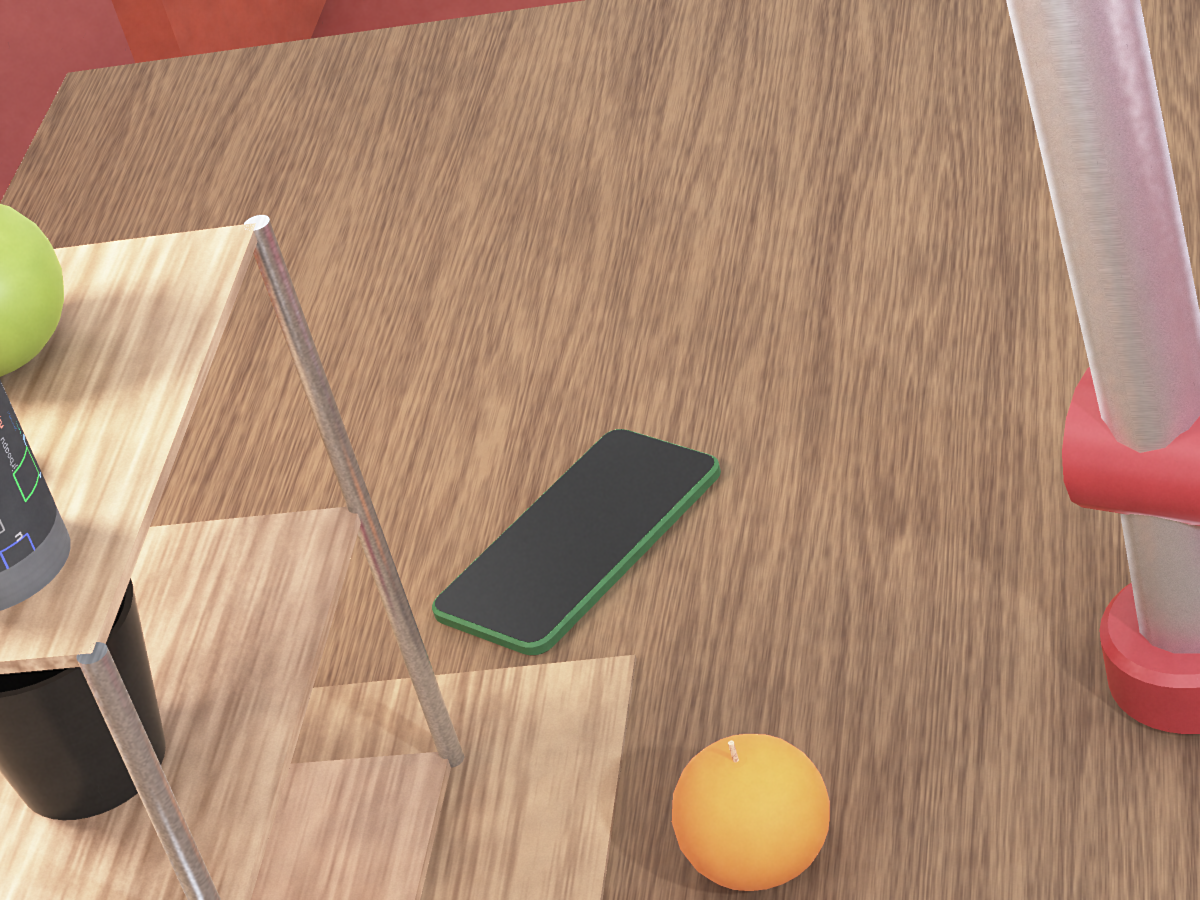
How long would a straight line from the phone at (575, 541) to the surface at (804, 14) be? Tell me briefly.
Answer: Around 0.50 m.
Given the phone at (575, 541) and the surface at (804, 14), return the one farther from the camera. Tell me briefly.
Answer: Looks like the surface at (804, 14).
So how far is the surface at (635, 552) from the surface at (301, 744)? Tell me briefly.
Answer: Just about 0.19 m.
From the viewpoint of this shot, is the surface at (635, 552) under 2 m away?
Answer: Yes.
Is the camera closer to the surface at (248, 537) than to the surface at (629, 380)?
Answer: Yes.
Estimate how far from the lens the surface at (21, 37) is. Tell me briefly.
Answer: It's 3.68 m away.
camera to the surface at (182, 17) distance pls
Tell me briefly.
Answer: The depth is 3.10 m.
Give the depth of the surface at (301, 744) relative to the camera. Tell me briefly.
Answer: Around 1.38 m.
